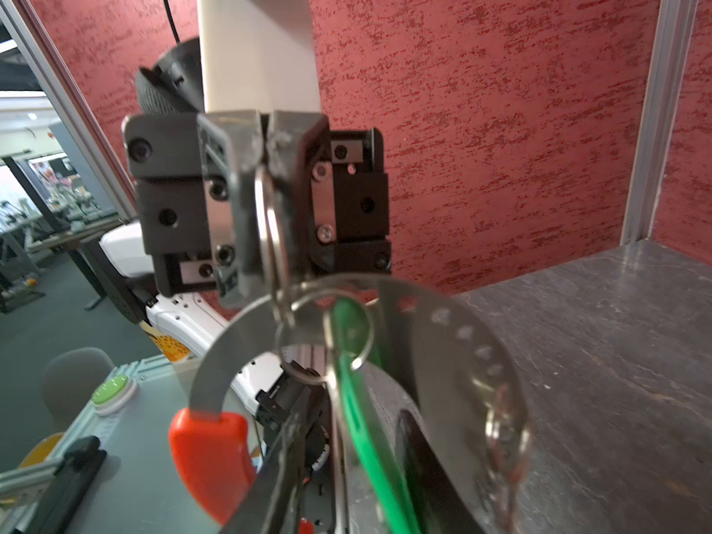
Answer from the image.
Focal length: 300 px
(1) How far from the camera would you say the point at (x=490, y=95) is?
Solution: 558 mm
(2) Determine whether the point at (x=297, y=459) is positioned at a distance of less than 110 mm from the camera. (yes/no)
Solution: yes
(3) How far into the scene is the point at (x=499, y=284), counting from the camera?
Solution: 674 mm
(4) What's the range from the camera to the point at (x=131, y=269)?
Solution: 347 mm
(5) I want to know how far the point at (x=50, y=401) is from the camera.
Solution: 858 mm
